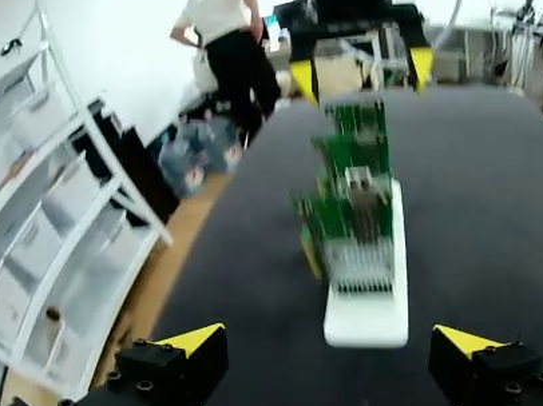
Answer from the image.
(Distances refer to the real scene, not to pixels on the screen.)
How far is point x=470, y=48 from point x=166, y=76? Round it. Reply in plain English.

Point x=470, y=48 and point x=166, y=76 sit about 287 centimetres from each other.

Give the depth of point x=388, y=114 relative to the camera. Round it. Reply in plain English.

Point x=388, y=114 is at a depth of 56 centimetres.

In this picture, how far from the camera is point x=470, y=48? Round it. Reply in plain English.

Point x=470, y=48 lies at roughly 190 centimetres from the camera.

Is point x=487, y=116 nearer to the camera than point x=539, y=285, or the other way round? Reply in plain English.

Between point x=539, y=285 and point x=487, y=116, the one that comes first in depth is point x=539, y=285.

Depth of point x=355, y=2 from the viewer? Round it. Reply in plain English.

The range from the camera to point x=355, y=2 is 21 centimetres.

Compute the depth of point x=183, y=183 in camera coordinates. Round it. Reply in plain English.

The scene depth at point x=183, y=183 is 204 centimetres.

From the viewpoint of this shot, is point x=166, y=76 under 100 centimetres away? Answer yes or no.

No.

